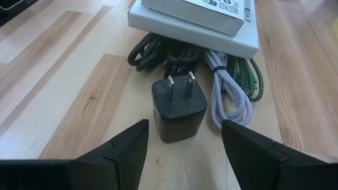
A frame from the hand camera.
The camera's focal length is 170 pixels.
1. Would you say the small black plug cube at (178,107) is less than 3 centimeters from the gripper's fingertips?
yes
